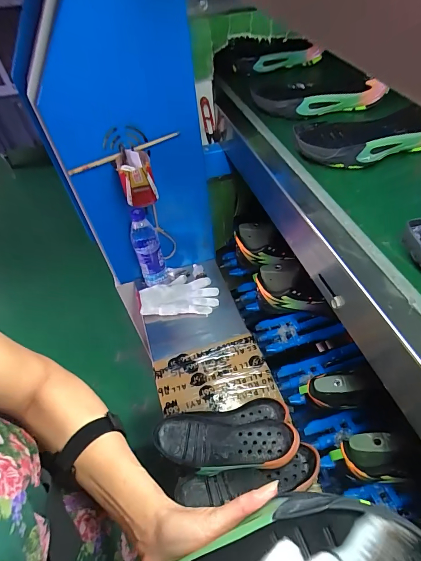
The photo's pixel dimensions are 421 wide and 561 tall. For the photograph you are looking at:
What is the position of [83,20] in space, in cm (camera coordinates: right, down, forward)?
(-27.3, -56.1, 83.6)

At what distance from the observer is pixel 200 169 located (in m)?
0.80

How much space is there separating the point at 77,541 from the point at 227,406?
0.39 m

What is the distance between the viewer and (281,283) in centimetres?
79.3

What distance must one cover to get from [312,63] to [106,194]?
1.875 feet

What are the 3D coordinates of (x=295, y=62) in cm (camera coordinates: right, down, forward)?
(20.4, -50.3, 83.5)

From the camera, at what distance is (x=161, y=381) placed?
710mm

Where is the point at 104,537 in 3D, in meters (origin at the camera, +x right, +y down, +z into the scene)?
(-0.121, 0.292, 0.352)

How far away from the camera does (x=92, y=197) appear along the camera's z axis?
79.3cm

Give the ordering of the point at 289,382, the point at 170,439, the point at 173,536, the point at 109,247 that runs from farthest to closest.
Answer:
1. the point at 109,247
2. the point at 289,382
3. the point at 170,439
4. the point at 173,536

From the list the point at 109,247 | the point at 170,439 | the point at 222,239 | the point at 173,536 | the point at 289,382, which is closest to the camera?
the point at 173,536

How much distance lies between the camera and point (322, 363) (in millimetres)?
728

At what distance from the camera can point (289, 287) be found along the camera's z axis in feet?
2.60

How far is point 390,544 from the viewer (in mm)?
190

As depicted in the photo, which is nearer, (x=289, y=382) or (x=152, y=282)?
(x=289, y=382)

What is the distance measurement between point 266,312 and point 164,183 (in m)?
0.47

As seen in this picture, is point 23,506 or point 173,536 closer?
point 23,506

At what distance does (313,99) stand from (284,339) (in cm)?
50.0

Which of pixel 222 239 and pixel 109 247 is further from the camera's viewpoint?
pixel 222 239

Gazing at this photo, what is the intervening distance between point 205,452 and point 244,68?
2.749ft

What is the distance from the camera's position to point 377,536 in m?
0.19

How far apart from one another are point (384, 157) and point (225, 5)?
364 mm

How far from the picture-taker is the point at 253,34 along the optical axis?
0.67 metres
